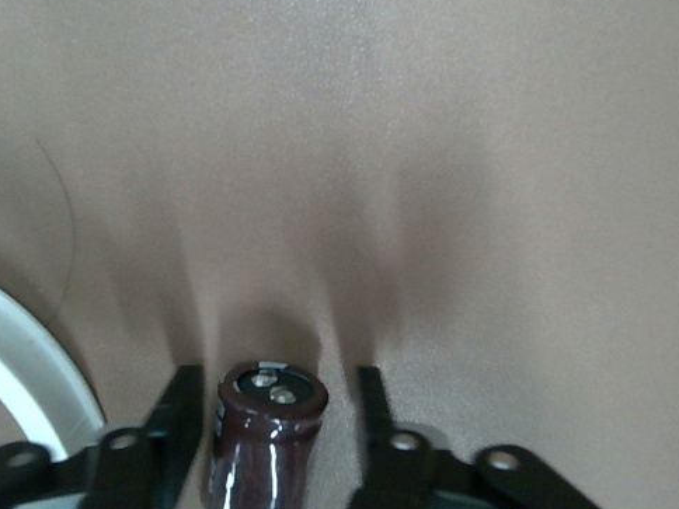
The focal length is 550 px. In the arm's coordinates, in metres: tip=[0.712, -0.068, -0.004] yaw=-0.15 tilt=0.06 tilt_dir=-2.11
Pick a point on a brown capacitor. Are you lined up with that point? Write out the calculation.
Brown capacitor: at (264, 442)
Where the gripper would land: (277, 414)
Error right in the picture ≈ -0.001 m
Error up in the picture ≈ 0.010 m (measured in the arm's xy plane; from this camera angle, the point appears below the landing spot)
Picture right, in the arm's axes = (cos(yaw), sin(yaw)) = (cos(-0.15), sin(-0.15)) = (0.989, -0.149)
Picture up, in the arm's axes = (-sin(yaw), cos(yaw)) = (0.149, 0.989)
Move = error right × picture right + error up × picture up = -0.001 × (0.989, -0.149) + 0.010 × (0.149, 0.989) = (0.001, 0.010) m
Goal = tip + move = (0.712, -0.068) + (0.001, 0.010) = (0.713, -0.058) m
Distance to move = √(0.001² + 0.010²) = 0.010 m
Lined up (within 0.02 m)? 0.010 < 0.02, so yes
